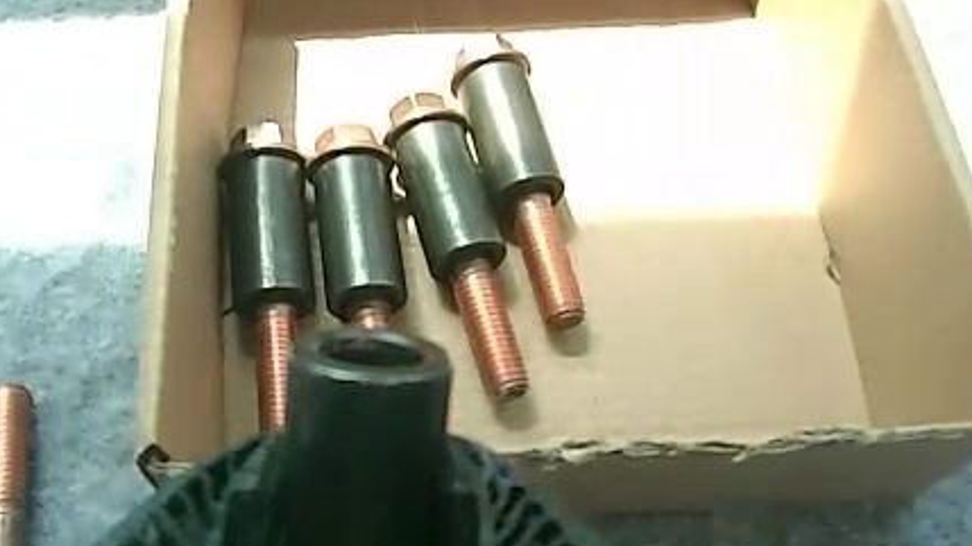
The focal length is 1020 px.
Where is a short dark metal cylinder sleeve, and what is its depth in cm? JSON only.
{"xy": [449, 207], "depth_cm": 22.7}
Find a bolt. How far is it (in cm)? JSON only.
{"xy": [490, 78], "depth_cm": 24.3}
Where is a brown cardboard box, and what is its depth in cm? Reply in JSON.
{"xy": [807, 331], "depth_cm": 23.0}
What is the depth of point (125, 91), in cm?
26.2
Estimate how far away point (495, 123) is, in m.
0.24
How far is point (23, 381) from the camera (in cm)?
22.1
